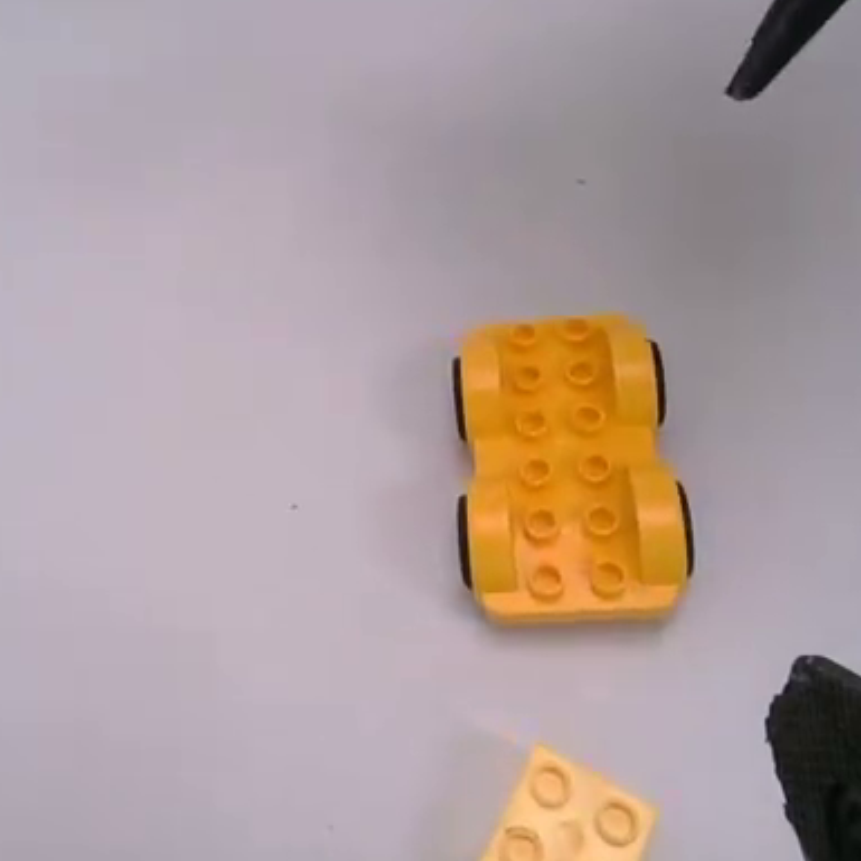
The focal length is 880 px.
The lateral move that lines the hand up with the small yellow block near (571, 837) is 5.1 cm right.
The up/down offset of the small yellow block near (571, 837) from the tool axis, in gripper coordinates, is 10.6 cm down.
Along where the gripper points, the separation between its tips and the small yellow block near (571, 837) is 6.1 cm.
